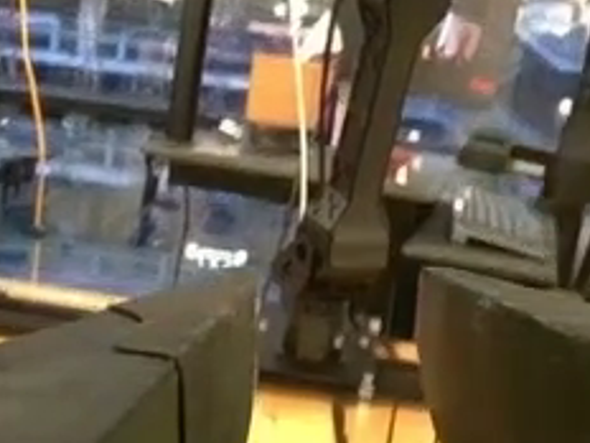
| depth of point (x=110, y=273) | 3.15 m. |
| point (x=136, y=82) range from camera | 3.10 m. |
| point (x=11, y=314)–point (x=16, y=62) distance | 2.47 m. |
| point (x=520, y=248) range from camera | 1.24 m. |
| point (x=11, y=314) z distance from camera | 0.83 m. |
